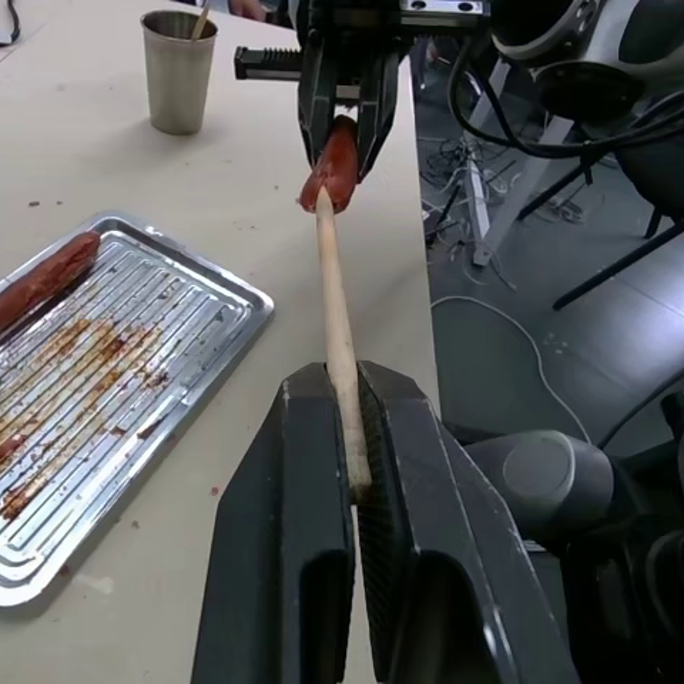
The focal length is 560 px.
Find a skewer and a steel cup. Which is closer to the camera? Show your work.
Skewer: pixel (334, 314), depth ≈ 11.6 cm
Steel cup: pixel (180, 71), depth ≈ 43.6 cm
Comparison: 11.6 < 43.6
Answer: skewer
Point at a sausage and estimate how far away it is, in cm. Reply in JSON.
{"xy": [331, 158], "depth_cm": 22.7}
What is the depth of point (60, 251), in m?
0.338
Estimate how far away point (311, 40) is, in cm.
25.3
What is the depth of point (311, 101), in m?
0.244
